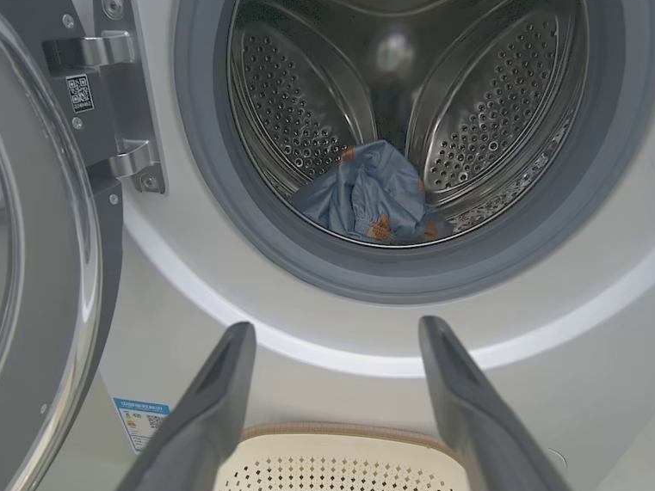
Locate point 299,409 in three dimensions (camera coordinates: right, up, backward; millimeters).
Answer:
(-30, -179, -446)

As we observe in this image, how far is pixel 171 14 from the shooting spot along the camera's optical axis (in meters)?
0.293

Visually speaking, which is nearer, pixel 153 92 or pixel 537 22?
pixel 153 92

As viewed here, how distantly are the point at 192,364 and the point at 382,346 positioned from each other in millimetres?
195

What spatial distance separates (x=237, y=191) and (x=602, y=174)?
0.286 meters

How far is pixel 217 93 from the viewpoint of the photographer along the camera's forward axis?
0.322m

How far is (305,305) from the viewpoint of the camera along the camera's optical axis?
40.8 centimetres

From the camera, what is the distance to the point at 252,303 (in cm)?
40.9

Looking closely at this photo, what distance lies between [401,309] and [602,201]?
0.190 metres

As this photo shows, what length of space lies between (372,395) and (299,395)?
78 mm

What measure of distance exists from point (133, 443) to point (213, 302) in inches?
9.77

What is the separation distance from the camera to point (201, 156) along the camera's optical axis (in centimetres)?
33.7

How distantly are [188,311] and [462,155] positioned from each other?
1.526ft

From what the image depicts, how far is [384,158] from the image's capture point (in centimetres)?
47.8

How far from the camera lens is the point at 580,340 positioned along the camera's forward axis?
1.265 feet

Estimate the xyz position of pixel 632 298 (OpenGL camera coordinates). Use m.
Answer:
(0.263, -0.046, -0.356)

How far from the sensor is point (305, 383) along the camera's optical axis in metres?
0.435

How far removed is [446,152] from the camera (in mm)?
653

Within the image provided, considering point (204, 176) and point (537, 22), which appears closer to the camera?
point (204, 176)

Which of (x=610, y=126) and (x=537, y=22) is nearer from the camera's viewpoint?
(x=610, y=126)

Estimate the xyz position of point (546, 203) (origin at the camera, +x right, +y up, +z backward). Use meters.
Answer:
(0.179, 0.034, -0.347)
